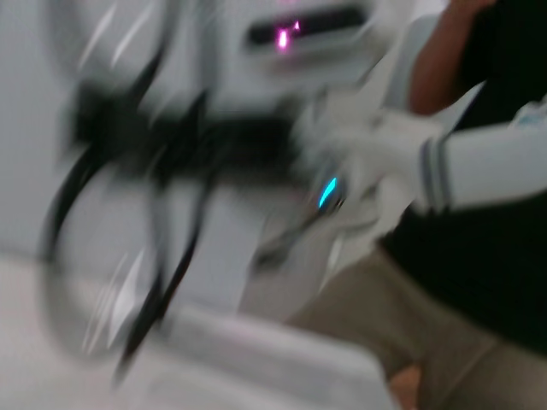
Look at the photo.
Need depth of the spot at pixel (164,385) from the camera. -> approx. 49.0 cm
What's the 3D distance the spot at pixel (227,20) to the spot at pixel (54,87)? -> approx. 21.6 cm
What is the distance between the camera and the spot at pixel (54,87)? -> approx. 61.0 cm
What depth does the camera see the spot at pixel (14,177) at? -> approx. 62.9 cm
